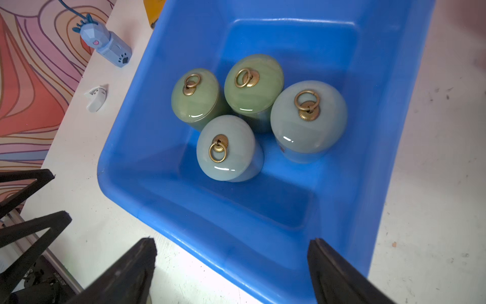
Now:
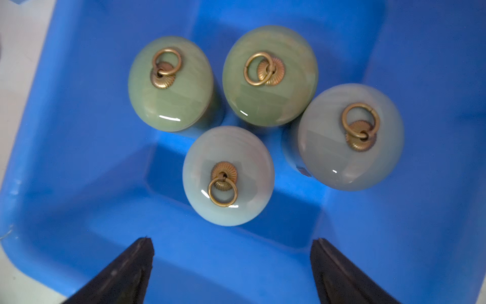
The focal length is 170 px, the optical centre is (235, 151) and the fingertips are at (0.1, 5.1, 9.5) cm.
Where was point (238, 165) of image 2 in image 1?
[228, 136]
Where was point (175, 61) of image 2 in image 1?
[196, 79]
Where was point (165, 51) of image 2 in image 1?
[192, 75]
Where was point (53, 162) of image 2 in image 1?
[129, 139]
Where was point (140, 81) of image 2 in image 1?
[177, 93]
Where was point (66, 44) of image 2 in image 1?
[143, 77]
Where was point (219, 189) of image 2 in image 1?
[215, 151]
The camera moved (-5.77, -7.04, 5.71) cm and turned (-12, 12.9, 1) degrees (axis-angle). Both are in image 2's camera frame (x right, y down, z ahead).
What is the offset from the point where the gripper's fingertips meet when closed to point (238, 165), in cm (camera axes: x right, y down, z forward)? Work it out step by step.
In image 1: (228, 136)
Lens distortion: small
With the camera's turn undone = (228, 136) rotated by (12, -12.9, -1) degrees = (187, 98)
Disparity in y = 98 - 165 = -67 px
Pixels from centre = 98 - 151 = -53 px
Depth = (focal length · move down - pixels from centre · move ahead) / disparity = (170 · (-7.04) - (-53) · 5.71) / (-67) = (-1196.8 - (-302.63)) / (-67) = -894.17 / (-67) = 13.3 cm
Right of the camera = (x - centre x) · depth / focal length = (238 - 235) · 13.3 / 170 = 0.2 cm
Down from the camera = (y - centre y) · depth / focal length = (165 - 151) · 13.3 / 170 = 1.1 cm
From the fingertips = (right, down, depth) - fingertips = (0.2, 1.1, 13.3) - (0.1, 5.1, 9.5) = (0.1, -4.0, 3.8) cm
Between the fingers? no
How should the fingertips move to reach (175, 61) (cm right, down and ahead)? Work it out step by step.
In image 1: (196, 79)
Lens distortion: small, but non-square pixels can throw off triangulation
Depth by eye ≈ 14.7 cm
Right of the camera ≈ -5.2 cm
Down from the camera ≈ -7.3 cm
From the fingertips = (right, down, depth) - fingertips = (-5.2, -7.3, 14.7) - (0.1, 5.1, 9.5) = (-5.3, -12.4, 5.2) cm
Between the fingers? no
